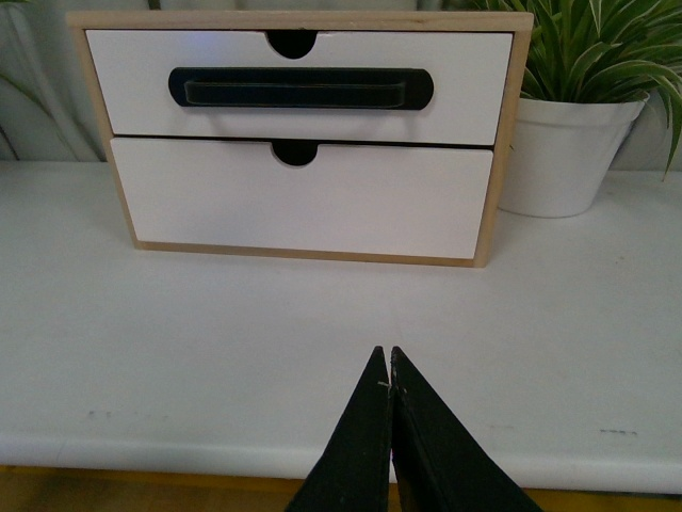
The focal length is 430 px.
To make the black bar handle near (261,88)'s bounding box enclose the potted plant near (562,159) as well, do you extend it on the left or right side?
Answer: right
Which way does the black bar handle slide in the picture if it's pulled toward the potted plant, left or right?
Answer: right
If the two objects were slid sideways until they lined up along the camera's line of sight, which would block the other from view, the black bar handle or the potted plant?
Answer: the black bar handle
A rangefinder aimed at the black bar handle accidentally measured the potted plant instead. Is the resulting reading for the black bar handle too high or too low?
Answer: too high
